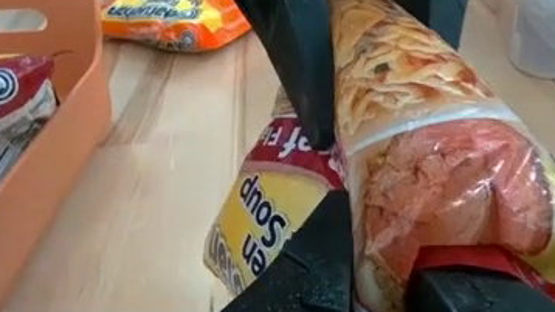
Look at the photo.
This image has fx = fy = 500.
I'd like the distance from the camera to pixel (309, 230).
8.5 cm
I want the one farther from the camera, pixel (411, 267) or pixel (225, 55).
pixel (225, 55)
How far does the camera sit from pixel (363, 277)?
7.7 cm
Which is farther out, pixel (380, 261) or pixel (287, 103)?
pixel (287, 103)
Give me the depth of pixel (330, 205).
9.6 cm
Let me check the distance from pixel (411, 267) to pixel (287, 103).
7.6 cm
If you measured straight from pixel (225, 55) to pixel (330, 205) with a ruler, what would you get?
31.2 cm
